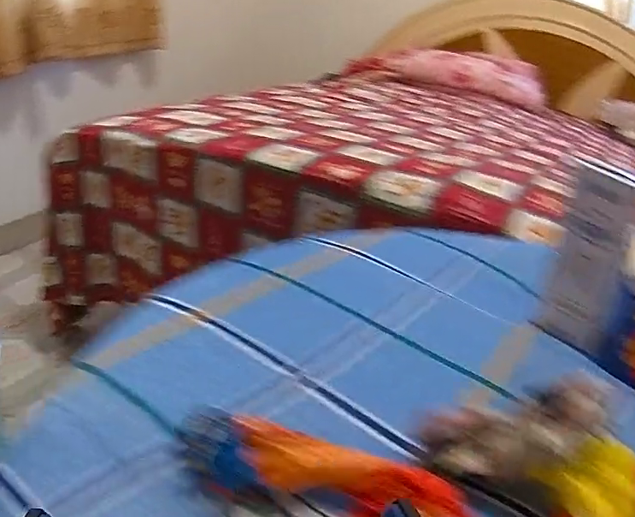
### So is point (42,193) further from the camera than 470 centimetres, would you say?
No.

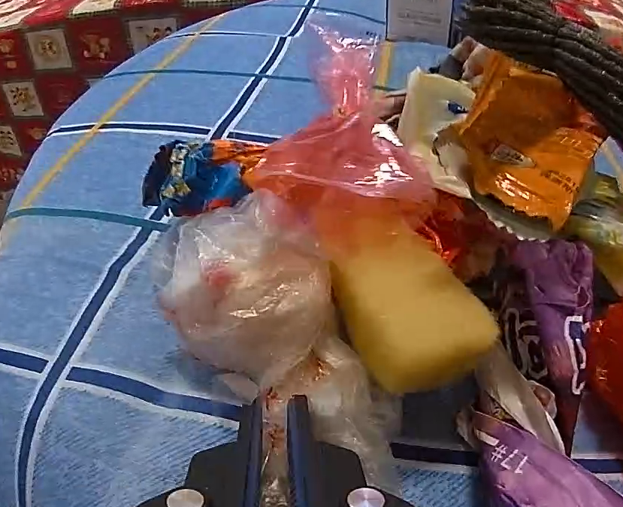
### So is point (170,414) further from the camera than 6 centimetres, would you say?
Yes.

